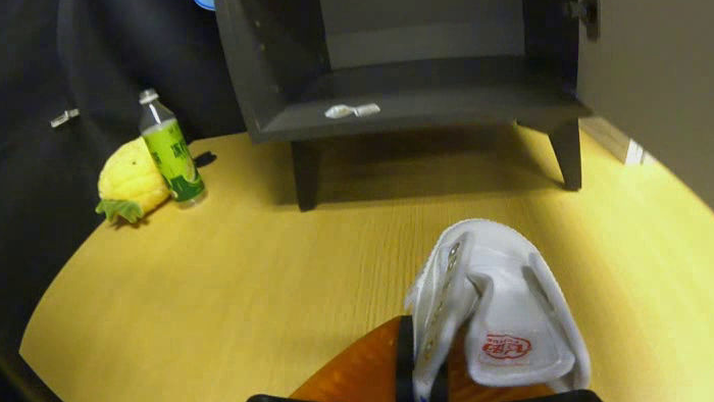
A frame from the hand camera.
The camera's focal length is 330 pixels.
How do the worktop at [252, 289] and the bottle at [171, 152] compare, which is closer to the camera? The worktop.
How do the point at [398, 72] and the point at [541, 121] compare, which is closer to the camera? The point at [541, 121].
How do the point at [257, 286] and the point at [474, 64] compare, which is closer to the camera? The point at [257, 286].
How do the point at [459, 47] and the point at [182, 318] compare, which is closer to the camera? The point at [182, 318].
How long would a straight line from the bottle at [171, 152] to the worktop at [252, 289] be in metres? 0.261 m.
